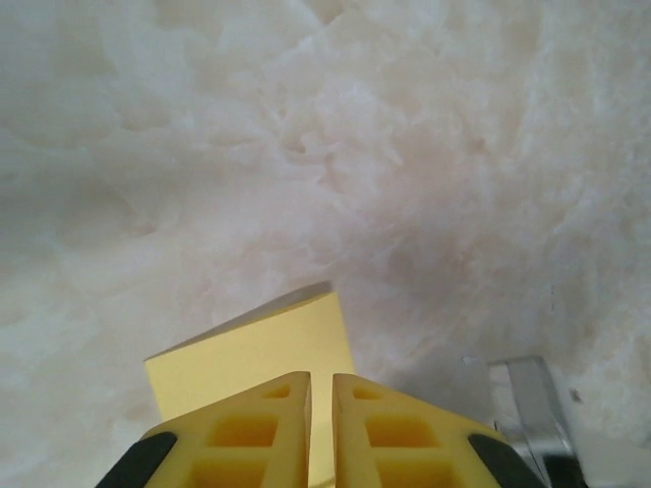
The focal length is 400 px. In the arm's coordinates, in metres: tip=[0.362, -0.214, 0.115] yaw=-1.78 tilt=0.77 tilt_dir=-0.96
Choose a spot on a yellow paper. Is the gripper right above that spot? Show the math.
Yellow paper: pixel (270, 343)
Spot straight below the gripper: (195, 336)
Gap right in the picture ≈ 0.037 m
Gap up in the picture ≈ -0.005 m
Picture right, in the arm's axes = (cos(yaw), sin(yaw)) = (cos(-1.78), sin(-1.78)) = (-0.208, -0.978)
Picture up, in the arm's axes = (-sin(yaw), cos(yaw)) = (0.978, -0.208)
Move = gap right × picture right + gap up × picture up = 0.037 × (-0.208, -0.978) + (-0.005) × (0.978, -0.208) = (-0.013, -0.035) m
Target = tip + move = (0.362, -0.214) + (-0.013, -0.035) = (0.349, -0.249) m
Length of the move = √((-0.013)² + (-0.035)²) = 0.037 m
Lined up (within 0.02 m)? 0.037 ≥ 0.02, so no
